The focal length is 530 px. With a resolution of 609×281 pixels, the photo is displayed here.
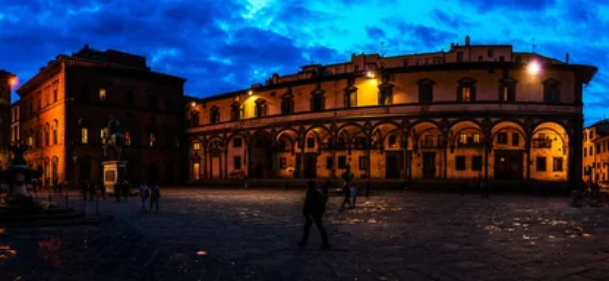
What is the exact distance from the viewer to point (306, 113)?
47296mm

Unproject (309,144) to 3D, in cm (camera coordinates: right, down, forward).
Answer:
(52, 34, 4956)

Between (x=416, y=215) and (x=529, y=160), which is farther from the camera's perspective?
(x=529, y=160)

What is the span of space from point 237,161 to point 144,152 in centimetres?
970

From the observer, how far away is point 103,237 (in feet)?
42.2

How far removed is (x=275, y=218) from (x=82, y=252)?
743cm

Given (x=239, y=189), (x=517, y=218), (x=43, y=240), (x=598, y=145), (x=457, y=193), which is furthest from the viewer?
(x=598, y=145)

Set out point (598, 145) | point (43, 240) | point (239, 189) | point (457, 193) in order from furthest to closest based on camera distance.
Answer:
point (598, 145) → point (239, 189) → point (457, 193) → point (43, 240)

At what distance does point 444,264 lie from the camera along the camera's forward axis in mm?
8966

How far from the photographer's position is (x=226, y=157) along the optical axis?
181 ft

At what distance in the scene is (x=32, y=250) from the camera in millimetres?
10822

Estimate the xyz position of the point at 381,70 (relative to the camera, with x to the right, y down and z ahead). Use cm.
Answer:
(618, -558, 4222)

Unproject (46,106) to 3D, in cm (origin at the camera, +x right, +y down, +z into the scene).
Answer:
(-2608, -350, 5537)

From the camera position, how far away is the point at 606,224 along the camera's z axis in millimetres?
15412

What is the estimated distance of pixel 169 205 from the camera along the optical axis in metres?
24.2

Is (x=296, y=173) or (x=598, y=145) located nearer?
(x=296, y=173)

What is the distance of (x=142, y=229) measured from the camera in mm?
14552

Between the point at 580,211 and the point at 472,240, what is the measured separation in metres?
11.2

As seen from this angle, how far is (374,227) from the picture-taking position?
14.5m

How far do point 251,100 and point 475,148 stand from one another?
2260cm

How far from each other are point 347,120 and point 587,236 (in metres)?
32.2

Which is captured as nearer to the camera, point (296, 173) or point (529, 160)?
point (529, 160)

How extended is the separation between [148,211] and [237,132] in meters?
33.0
